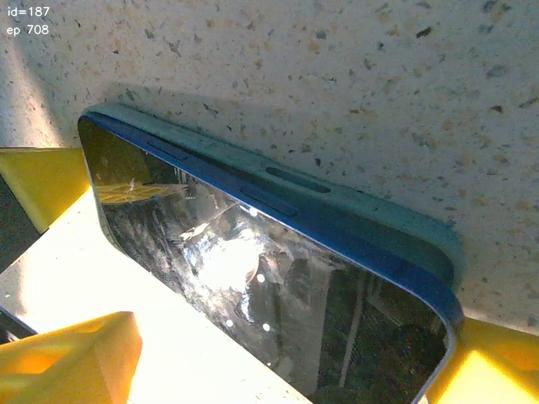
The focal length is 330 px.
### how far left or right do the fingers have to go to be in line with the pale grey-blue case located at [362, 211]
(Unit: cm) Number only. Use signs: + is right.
+2.5

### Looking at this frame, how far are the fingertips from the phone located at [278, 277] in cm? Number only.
1.4

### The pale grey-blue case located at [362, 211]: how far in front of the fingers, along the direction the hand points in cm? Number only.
1.5

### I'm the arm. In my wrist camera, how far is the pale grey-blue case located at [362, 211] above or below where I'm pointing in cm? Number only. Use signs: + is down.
-2.9

